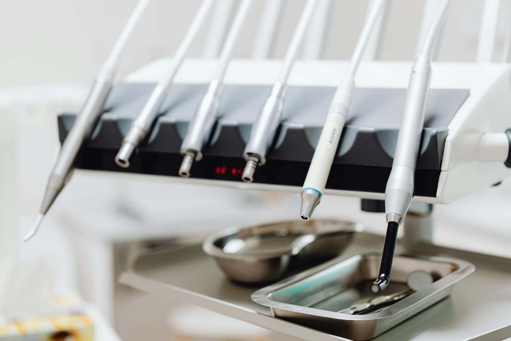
Is the gap between the camera and the silver metal connector seen at (309, 202) smaller than 40 inches? Write 1 for yes and 0 for no.
Answer:
1
Given the stainless steel bowl seen at (277, 247) and the point at (307, 146), return the one farther from the camera. Answer in a sentence.
Answer:
The stainless steel bowl seen at (277, 247) lies farther out.
In terms of depth, which comes first from the camera: the black curved nozzle seen at (386, 258) or the point at (138, 161)? Answer in a sentence.
Answer:
Pretty sure it's the black curved nozzle seen at (386, 258).
